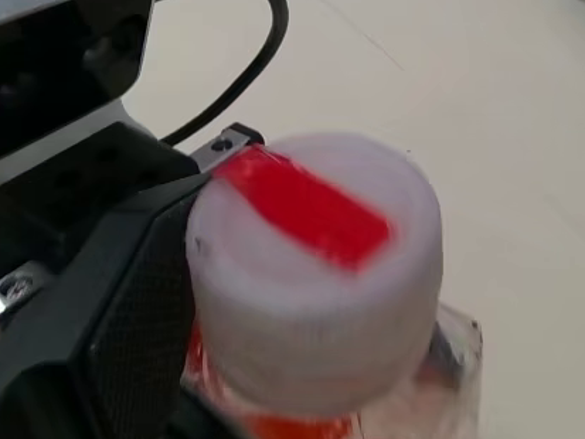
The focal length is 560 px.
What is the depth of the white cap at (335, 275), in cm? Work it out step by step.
True size ≈ 3.9 cm
Opposite edges: (191, 275), (441, 275)
Size in the image = 441 − 191 = 250 px
Depth = focal length × true size / size in the image = 560 × 3.9 / 250 = 8.7 cm
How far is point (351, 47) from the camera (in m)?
0.526
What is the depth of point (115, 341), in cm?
6.2
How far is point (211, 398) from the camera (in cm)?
9.9
